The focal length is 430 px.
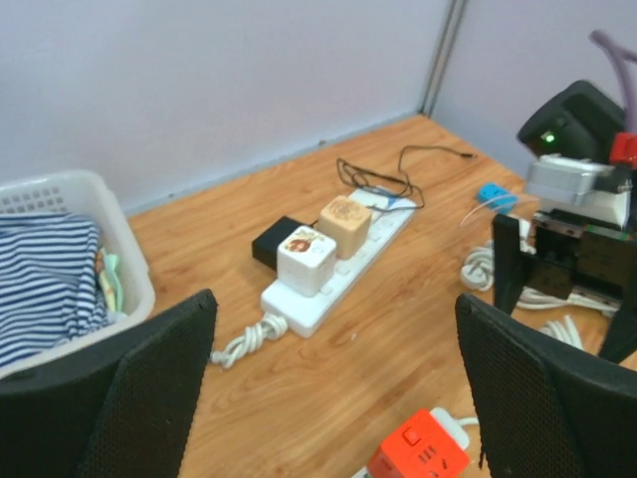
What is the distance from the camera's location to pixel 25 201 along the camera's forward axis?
53.3 cm

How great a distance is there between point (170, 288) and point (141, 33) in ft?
1.046

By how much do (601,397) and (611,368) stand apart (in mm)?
18

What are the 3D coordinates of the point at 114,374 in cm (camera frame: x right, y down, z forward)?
(-3.9, 2.6, 8.3)

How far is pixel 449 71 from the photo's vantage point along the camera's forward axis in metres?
0.940

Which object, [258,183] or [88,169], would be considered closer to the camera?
[88,169]

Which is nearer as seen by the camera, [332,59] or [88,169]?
[88,169]

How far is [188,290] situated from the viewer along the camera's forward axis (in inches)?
22.38

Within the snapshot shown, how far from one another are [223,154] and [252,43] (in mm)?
184

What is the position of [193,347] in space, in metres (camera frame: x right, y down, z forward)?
(-0.036, 0.031, 0.126)

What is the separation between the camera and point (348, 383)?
1.630 ft

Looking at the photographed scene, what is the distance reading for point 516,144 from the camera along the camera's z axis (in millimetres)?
883

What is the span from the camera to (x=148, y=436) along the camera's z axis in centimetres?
9.7

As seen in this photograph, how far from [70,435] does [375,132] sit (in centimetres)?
88.5

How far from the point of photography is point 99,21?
0.498 metres

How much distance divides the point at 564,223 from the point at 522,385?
27.3 cm

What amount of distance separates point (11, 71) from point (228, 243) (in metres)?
0.318

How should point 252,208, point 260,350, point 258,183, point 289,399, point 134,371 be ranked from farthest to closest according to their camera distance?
point 258,183
point 252,208
point 260,350
point 289,399
point 134,371

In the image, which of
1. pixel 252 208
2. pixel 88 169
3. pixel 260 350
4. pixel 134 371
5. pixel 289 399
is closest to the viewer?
pixel 134 371

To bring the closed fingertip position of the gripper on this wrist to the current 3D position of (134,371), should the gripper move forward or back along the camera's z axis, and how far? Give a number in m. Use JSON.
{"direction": "back", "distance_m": 0.058}

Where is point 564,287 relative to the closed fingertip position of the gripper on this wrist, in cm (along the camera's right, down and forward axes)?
(21.1, 2.3, 21.8)

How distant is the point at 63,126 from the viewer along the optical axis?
0.543m

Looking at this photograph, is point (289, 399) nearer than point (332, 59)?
Yes

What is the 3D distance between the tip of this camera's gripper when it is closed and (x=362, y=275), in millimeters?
465

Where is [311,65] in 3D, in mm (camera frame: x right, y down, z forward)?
(-12, -295, 732)

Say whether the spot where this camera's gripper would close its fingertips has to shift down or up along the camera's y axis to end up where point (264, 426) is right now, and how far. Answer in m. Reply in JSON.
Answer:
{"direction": "down", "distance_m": 0.178}

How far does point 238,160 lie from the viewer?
0.759 metres
